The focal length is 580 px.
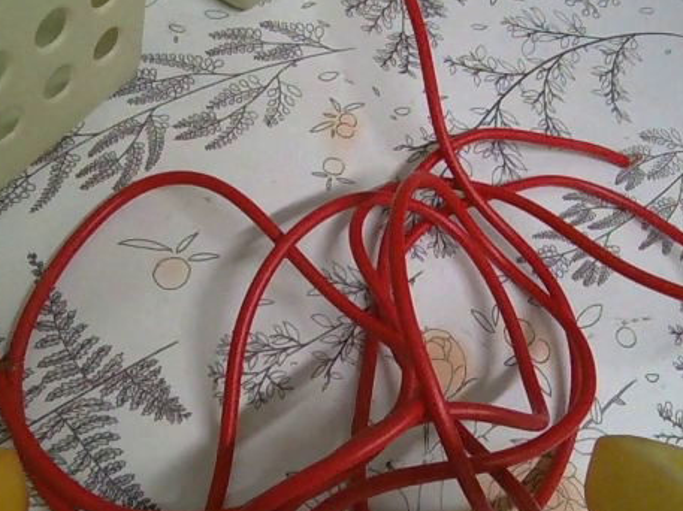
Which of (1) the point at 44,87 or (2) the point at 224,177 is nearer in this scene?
(1) the point at 44,87

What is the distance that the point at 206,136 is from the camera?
0.484ft

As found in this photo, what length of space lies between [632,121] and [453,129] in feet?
0.221

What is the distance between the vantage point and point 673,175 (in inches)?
7.57

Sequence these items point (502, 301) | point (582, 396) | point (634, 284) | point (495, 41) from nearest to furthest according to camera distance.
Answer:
1. point (582, 396)
2. point (502, 301)
3. point (634, 284)
4. point (495, 41)

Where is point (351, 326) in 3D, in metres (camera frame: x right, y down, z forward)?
(0.002, 0.017, 0.138)

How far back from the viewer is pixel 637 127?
197mm

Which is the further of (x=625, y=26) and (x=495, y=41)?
(x=625, y=26)

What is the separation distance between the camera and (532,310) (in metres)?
0.155

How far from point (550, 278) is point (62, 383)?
0.392ft

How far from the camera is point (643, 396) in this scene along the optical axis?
0.154 metres

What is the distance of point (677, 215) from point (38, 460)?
0.609 feet

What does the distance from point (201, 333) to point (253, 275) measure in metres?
0.019

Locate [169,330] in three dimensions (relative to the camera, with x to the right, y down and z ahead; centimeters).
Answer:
(-3.8, 1.6, 12.4)

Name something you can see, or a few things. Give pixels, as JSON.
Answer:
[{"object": "red cable", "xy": [393, 274]}]

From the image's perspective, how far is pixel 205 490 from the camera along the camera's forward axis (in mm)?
113

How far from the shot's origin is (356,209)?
5.83 inches

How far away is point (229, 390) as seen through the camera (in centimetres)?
12.1
